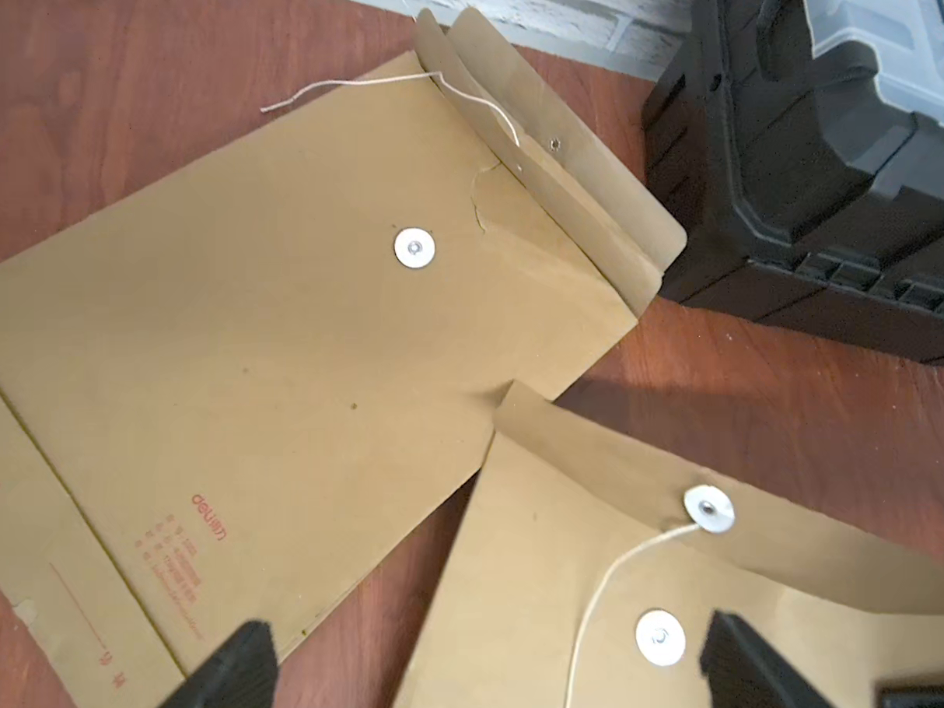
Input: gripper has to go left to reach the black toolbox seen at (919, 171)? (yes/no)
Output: no
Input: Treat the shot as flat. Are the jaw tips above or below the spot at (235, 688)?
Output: The jaw tips appear above the spot at (235, 688) in the shot.
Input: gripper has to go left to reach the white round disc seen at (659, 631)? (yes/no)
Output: no
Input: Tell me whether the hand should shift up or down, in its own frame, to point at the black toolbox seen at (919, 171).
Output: For pointing at the black toolbox seen at (919, 171), the required vertical shift in the tool frame is up.
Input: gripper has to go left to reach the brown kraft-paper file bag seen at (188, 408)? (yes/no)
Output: yes
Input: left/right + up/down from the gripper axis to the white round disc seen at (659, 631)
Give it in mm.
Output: It's 85 millimeters right and 160 millimeters down in the gripper's frame.
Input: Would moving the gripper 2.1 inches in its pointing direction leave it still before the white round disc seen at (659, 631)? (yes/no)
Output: yes
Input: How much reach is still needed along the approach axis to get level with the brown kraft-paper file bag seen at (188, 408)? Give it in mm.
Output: 174 millimeters or so.
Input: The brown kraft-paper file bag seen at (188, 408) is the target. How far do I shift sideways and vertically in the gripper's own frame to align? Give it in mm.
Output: Shift 165 millimeters left and 70 millimeters down.
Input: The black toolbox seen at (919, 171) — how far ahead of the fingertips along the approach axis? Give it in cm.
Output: 21.2 centimeters ahead.
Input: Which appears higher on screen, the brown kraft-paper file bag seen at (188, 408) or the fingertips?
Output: In the photo, the brown kraft-paper file bag seen at (188, 408) appears higher than the fingertips.
